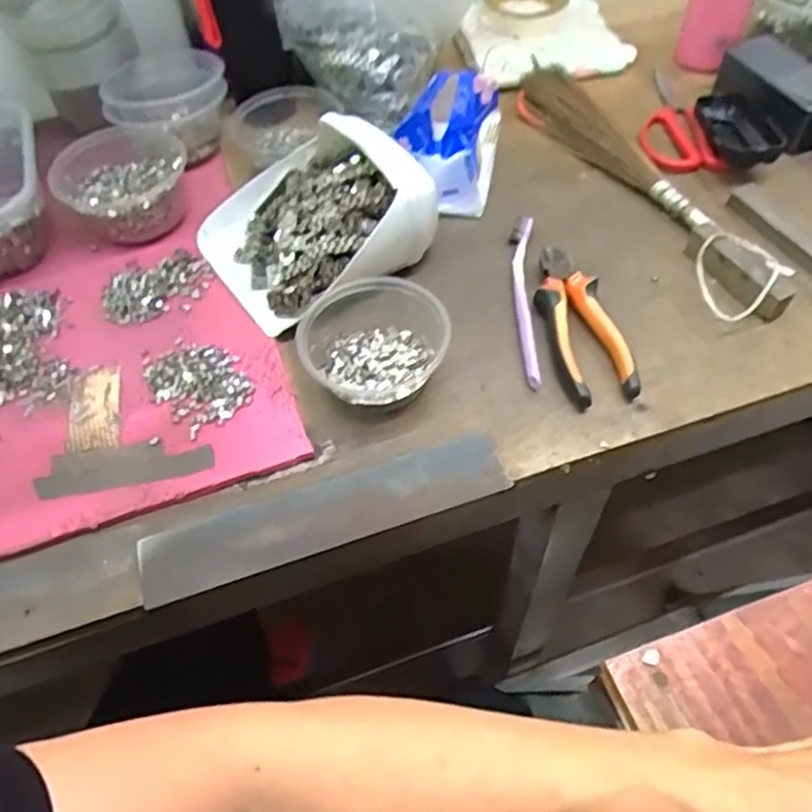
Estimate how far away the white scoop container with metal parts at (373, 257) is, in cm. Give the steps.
Edge pixels: (239, 303), (410, 153)
Real size across the view ≈ 19.2 cm
Apparent size = √((410 − 239)² + (303 − 153)²) = 227 px
Focal length ≈ 650 px
Distance = focal length × real size / apparent size = 650 × 19.2 / 227 = 55.0 cm
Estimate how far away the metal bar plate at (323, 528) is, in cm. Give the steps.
Edge pixels: (140, 575), (499, 457)
Real size across the view ≈ 25.5 cm
Apparent size = √((499 − 140)² + (575 − 457)²) = 378 px
Distance = focal length × real size / apparent size = 650 × 25.5 / 378 = 43.8 cm
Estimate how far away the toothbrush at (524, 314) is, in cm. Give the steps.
Edge pixels: (520, 218), (528, 386)
Real size across the view ≈ 13.8 cm
Apparent size = √((528 − 520)² + (386 − 218)²) = 168 px
Distance = focal length × real size / apparent size = 650 × 13.8 / 168 = 53.4 cm
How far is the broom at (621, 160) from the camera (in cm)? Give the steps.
Edge pixels: (524, 79), (788, 304)
Real size across the view ≈ 31.9 cm
Apparent size = √((788 − 524)² + (304 − 79)²) = 347 px
Distance = focal length × real size / apparent size = 650 × 31.9 / 347 = 59.8 cm
